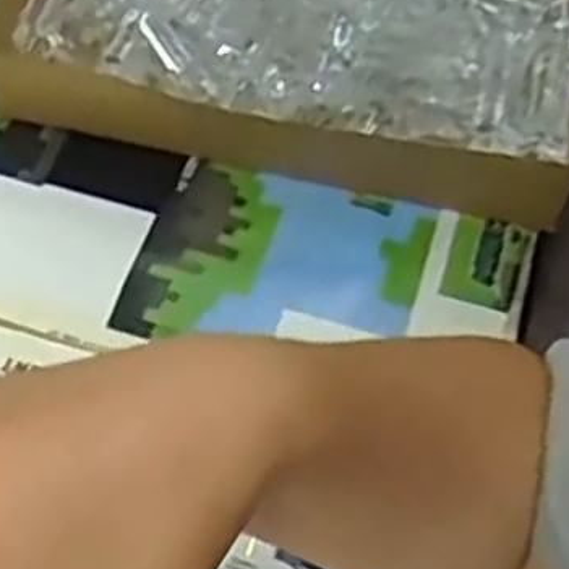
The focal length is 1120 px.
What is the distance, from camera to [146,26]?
0.556m

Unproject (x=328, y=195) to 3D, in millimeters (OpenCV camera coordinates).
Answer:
(21, -45, 569)

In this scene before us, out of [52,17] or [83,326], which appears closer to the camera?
[83,326]

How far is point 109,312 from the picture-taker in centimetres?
52.7

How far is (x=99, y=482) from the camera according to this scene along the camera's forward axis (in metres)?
0.225

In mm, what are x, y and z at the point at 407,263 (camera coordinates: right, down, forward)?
(58, -10, 547)

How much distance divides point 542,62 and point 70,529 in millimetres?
410

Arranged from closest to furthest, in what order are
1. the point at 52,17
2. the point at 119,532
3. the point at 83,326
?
the point at 119,532, the point at 83,326, the point at 52,17

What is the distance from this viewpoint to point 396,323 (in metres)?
0.532

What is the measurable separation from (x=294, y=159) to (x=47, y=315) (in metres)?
0.142

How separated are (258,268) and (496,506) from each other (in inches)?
7.83

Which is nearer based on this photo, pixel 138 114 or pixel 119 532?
pixel 119 532

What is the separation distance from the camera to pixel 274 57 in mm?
551

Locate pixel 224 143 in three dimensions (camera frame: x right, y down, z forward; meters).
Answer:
(-0.030, -0.070, 0.558)

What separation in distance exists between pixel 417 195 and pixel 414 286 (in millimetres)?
48

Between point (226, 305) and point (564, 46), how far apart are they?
204 millimetres

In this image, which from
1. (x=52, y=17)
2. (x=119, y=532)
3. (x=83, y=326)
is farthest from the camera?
(x=52, y=17)

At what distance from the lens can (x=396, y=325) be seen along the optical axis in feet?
1.747

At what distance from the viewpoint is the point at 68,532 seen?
221mm

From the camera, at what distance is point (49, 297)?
0.530 m

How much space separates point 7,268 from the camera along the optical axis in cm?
54.1

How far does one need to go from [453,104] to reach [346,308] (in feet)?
0.355

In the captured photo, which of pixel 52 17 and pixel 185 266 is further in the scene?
pixel 52 17
